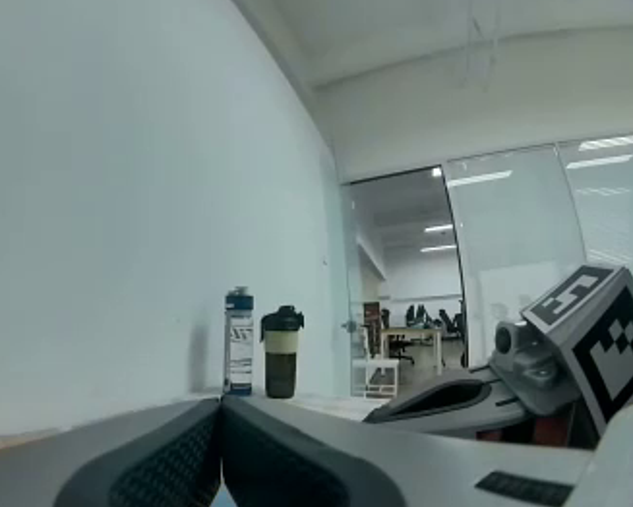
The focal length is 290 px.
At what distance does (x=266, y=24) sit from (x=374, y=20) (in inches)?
40.46

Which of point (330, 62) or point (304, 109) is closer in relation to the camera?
point (304, 109)

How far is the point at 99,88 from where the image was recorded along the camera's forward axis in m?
0.437

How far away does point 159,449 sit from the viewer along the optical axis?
0.060 metres

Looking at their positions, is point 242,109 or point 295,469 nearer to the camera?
point 295,469

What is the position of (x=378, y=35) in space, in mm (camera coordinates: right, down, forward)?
(701, -2031, 2481)

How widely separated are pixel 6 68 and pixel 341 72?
3150 mm

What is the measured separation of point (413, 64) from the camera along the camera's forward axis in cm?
280.6

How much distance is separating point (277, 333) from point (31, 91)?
0.704 metres

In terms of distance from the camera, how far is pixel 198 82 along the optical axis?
2.644 feet

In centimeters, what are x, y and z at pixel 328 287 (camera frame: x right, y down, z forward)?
(7.6, 21.4, 188.7)

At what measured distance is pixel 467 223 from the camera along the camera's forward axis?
8.859 feet

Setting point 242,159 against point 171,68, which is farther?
point 242,159

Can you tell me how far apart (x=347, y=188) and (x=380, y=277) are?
2054 millimetres

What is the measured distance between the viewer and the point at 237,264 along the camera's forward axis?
886 mm

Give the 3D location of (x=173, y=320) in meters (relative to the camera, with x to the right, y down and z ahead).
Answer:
(-0.311, 0.154, 0.585)

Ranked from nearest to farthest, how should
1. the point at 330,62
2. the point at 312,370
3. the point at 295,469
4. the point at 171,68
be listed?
the point at 295,469 < the point at 171,68 < the point at 312,370 < the point at 330,62

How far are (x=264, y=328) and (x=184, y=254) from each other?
26.3 centimetres

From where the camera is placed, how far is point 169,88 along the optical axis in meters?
0.664

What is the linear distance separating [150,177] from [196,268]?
0.256m

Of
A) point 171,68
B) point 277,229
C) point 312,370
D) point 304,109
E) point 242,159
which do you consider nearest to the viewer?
point 171,68

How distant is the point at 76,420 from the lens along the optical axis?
0.327 m

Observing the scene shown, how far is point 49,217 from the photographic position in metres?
0.331
